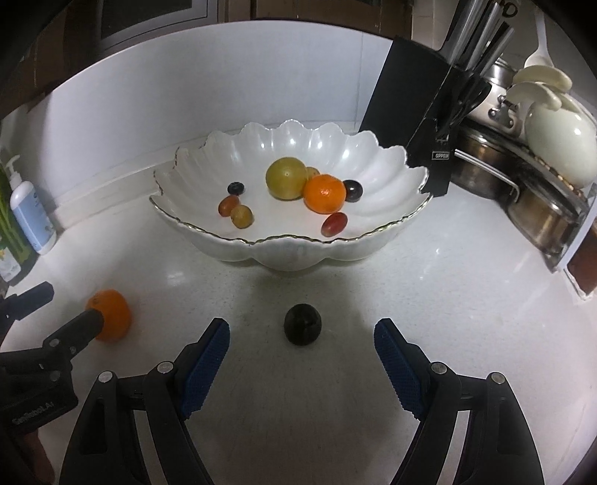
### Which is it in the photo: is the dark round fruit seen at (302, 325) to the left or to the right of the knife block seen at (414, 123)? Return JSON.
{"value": "left"}

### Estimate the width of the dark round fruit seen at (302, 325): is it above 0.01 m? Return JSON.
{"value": true}

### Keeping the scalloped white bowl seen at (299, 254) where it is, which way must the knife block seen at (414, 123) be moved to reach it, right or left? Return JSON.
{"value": "left"}

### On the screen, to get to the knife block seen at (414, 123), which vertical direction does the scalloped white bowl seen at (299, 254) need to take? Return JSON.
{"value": "up"}

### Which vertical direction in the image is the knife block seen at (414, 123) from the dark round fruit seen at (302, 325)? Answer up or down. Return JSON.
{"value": "up"}

